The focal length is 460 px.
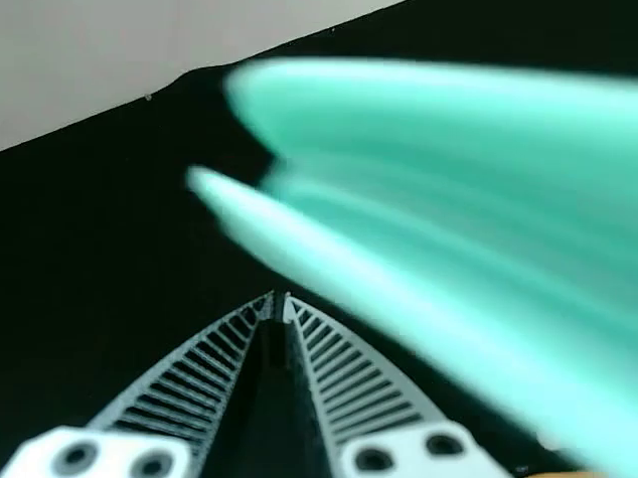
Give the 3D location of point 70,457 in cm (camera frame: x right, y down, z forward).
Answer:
(-3.9, 3.4, 7.1)

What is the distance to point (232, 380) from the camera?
98mm

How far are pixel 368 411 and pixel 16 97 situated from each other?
43.7 centimetres

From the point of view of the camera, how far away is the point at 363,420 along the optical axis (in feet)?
0.282

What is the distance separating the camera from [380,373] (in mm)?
98

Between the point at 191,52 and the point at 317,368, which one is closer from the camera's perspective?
the point at 317,368

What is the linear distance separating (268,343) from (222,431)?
37 mm

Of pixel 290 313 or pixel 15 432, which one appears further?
pixel 15 432

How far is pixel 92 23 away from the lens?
373 millimetres

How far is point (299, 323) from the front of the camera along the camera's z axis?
0.119 m

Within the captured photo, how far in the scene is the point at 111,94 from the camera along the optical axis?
0.405 metres

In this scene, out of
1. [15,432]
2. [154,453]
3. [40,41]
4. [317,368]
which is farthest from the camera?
[40,41]

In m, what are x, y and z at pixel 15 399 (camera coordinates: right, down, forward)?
(-0.179, 0.095, 0.268)

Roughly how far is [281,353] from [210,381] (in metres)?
0.032

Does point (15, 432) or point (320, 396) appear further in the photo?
point (15, 432)

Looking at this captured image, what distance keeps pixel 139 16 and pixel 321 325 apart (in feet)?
1.192

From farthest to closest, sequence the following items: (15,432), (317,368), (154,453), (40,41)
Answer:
(40,41) > (15,432) > (317,368) > (154,453)

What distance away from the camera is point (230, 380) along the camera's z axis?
0.321ft

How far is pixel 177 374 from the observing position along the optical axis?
0.096 meters

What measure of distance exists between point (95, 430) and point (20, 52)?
1.338 feet

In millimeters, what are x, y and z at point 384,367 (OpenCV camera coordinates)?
(14, 27, 98)

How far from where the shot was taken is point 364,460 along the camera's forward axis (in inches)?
2.93

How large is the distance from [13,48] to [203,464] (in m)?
0.422
